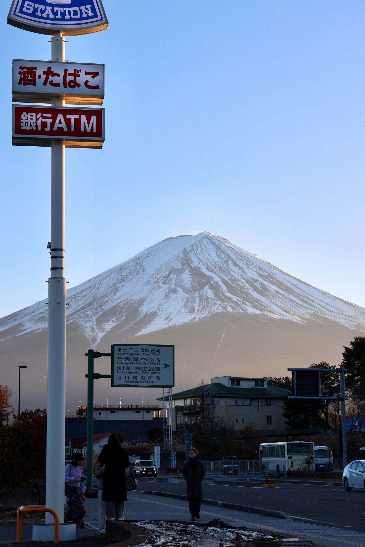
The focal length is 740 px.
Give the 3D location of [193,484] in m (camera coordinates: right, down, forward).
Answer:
(0.22, 4.31, 15.05)

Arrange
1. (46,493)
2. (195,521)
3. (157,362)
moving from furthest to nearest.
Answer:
1. (157,362)
2. (195,521)
3. (46,493)

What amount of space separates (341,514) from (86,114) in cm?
1226

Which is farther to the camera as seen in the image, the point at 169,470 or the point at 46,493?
the point at 169,470

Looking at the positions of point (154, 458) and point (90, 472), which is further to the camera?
point (154, 458)

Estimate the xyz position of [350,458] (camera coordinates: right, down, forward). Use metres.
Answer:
(14.04, 15.43, 61.49)

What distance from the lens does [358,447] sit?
6233 centimetres

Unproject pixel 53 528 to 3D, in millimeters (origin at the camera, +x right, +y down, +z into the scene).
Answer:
(-1864, 3697, 10753)

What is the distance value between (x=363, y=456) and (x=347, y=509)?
37175 millimetres

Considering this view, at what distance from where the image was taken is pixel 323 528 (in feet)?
49.8

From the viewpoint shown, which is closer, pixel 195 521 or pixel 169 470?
pixel 195 521

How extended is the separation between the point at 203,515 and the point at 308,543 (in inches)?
387

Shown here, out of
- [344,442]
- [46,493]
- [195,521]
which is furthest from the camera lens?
[344,442]

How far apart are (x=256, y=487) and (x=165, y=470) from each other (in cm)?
3601

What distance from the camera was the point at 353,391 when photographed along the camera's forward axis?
7499 centimetres

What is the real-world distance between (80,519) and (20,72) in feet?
26.4

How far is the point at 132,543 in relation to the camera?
29.2ft

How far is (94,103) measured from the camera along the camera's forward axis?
1298 centimetres

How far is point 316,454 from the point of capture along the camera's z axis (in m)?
56.3

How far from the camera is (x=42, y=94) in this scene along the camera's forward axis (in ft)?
41.4

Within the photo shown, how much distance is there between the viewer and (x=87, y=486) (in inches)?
1052

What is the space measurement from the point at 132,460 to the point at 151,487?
30283 millimetres

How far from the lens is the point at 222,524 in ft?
37.8
